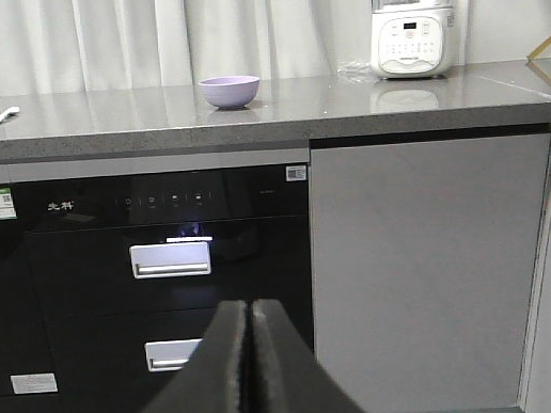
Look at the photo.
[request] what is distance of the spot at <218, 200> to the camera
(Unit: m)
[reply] about 1.071 m
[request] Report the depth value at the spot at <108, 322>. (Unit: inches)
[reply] about 45.0 in
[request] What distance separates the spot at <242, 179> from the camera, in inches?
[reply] about 41.6 in
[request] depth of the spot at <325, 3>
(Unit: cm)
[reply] about 157.0 cm
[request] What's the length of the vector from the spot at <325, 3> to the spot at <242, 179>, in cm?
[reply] about 77.3 cm
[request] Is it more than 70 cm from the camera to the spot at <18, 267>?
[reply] yes
